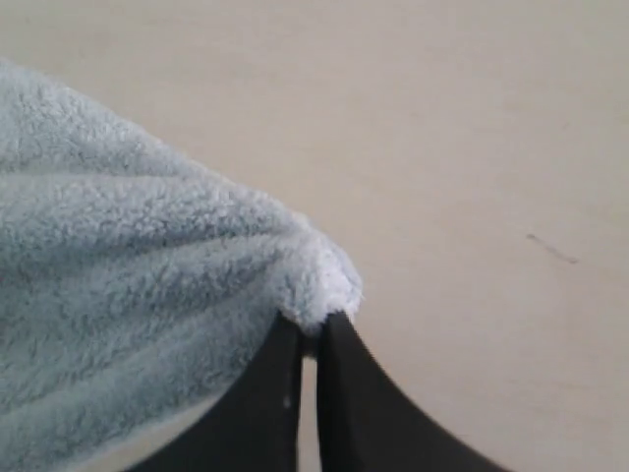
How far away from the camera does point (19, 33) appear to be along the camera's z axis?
0.857 ft

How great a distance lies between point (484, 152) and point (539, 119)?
0.032 m

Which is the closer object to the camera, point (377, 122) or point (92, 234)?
point (92, 234)

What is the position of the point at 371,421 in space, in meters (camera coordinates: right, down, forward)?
(0.009, 0.030, 0.072)

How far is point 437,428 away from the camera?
0.234 feet

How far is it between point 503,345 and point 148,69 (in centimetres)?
21.2

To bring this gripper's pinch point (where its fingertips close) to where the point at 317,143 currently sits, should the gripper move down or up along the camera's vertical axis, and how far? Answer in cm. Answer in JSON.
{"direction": "up", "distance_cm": 6.8}

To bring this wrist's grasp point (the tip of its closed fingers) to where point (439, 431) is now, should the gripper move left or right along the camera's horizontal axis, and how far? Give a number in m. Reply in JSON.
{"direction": "right", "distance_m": 0.019}

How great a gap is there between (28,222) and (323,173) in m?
0.123

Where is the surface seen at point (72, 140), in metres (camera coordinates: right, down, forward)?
(-0.105, -0.034, 0.214)

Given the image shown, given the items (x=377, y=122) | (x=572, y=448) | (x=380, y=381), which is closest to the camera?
(x=380, y=381)

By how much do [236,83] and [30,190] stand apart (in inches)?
4.17

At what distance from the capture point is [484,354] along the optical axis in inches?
7.58

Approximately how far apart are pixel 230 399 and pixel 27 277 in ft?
0.483

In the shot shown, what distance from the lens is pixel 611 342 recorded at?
192 mm

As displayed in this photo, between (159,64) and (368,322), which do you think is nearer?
(368,322)

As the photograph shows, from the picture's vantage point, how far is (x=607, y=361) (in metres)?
0.190

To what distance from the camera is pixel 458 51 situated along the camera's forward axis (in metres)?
0.247

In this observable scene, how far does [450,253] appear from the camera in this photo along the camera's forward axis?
208 millimetres

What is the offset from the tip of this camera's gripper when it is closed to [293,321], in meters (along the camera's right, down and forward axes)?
(-0.004, -0.009, -0.012)

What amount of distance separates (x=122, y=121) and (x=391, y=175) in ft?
0.422

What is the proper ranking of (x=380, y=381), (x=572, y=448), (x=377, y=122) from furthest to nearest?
(x=377, y=122) → (x=572, y=448) → (x=380, y=381)

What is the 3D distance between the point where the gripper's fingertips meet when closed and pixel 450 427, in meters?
0.095

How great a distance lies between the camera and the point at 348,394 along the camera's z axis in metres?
0.080

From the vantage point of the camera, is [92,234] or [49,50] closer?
[92,234]

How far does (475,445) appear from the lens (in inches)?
7.14

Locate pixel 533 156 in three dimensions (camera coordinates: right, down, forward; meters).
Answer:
(0.100, -0.028, 0.222)
